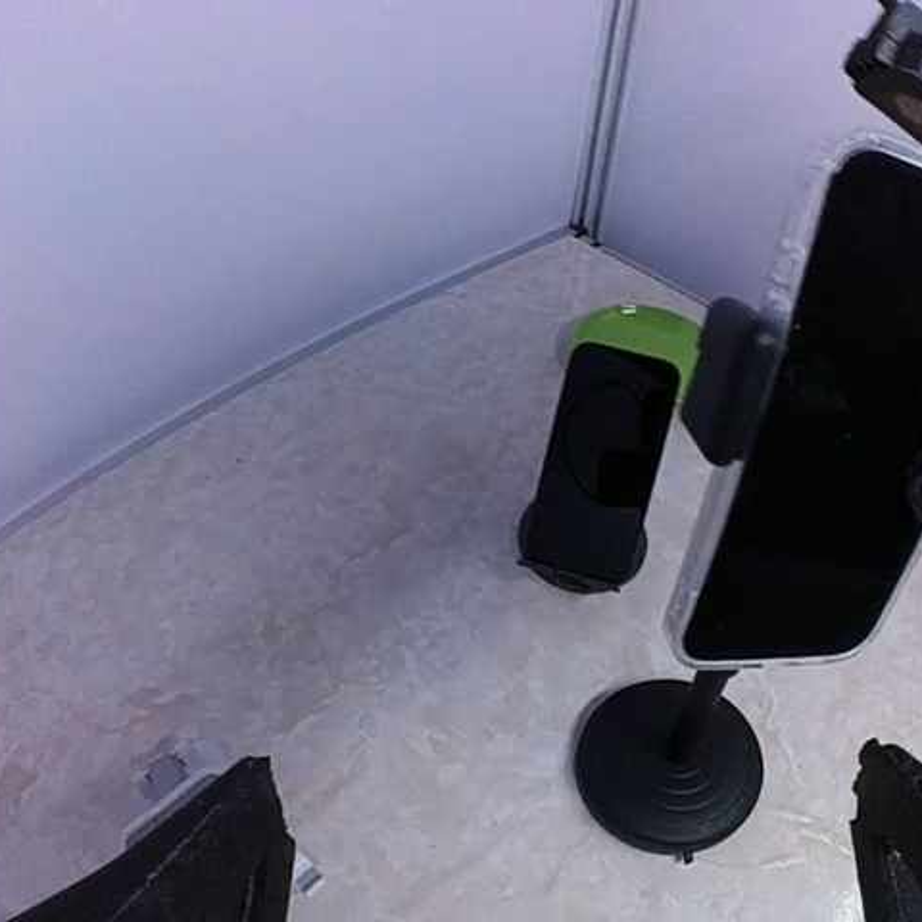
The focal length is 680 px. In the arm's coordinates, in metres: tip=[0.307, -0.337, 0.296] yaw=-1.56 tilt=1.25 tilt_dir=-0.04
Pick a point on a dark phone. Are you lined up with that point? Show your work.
Dark phone: pixel (582, 536)
Spot straight below the gripper: below the picture
Error right in the picture ≈ 0.043 m
Error up in the picture ≈ 0.242 m
Picture right, in the arm's axes = (cos(yaw), sin(yaw)) = (cos(-1.56), sin(-1.56)) = (0.011, -1.000)
Picture up, in the arm's axes = (-sin(yaw), cos(yaw)) = (1.000, 0.011)
Move = error right × picture right + error up × picture up = 0.043 × (0.011, -1.000) + 0.242 × (1.000, 0.011) = (0.242, -0.040) m
New position = tip + move = (0.307, -0.337) + (0.242, -0.040) = (0.549, -0.377) m
Length of the move = √(0.242² + (-0.040)²) = 0.245 m
Lined up (within 0.02 m)? 0.245 ≥ 0.02, so no
